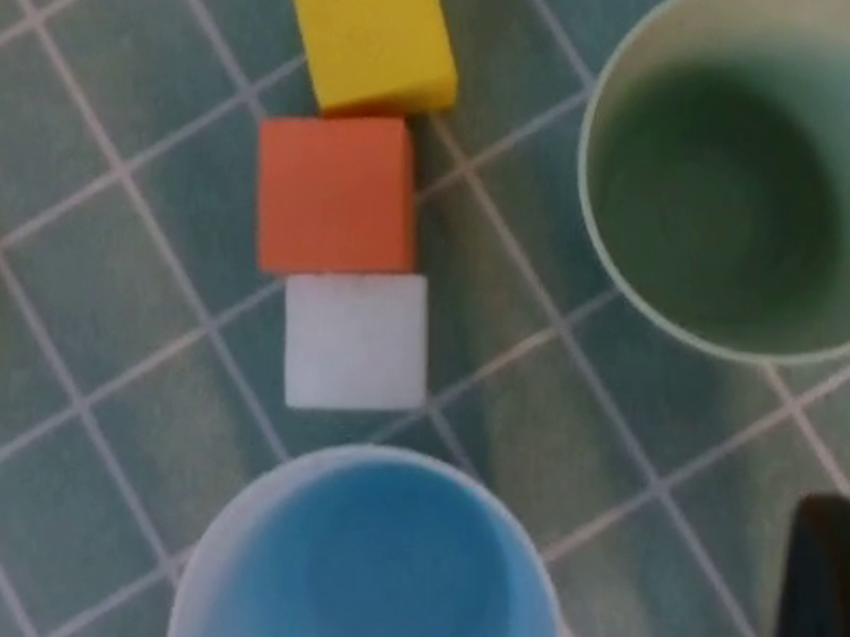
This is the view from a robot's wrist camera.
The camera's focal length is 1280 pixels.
[request] Check whether the width of the white block is under 0.7 inches.
[reply] nope
